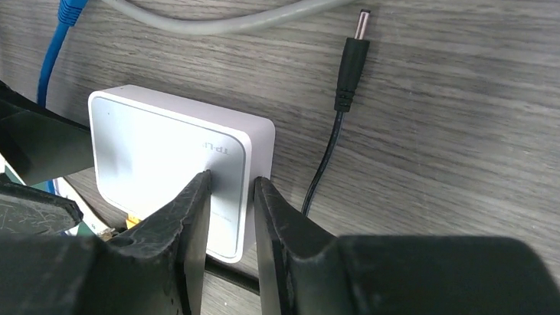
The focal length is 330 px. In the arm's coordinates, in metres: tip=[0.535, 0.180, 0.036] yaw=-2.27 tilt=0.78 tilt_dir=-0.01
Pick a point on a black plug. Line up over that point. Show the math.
Black plug: at (355, 50)
Spot straight below the gripper: (232, 181)
Offset right in the image ~ 0.046 m
Offset up in the image ~ 0.058 m
Image right, in the arm's axes = (cos(yaw), sin(yaw)) = (cos(-2.27), sin(-2.27)) = (-0.644, -0.765)
Image up, in the arm's axes = (-sin(yaw), cos(yaw)) = (0.765, -0.644)
Move = offset right * image right + offset up * image up = 0.046 * (-0.644, -0.765) + 0.058 * (0.765, -0.644) = (0.015, -0.073) m
New position = tip + move = (0.535, 0.180) + (0.015, -0.073) = (0.550, 0.107) m
Distance to move = sqrt(0.015**2 + (-0.073)**2) = 0.075 m
Lined up already (within 0.02 m)? 0.075 >= 0.02, so no
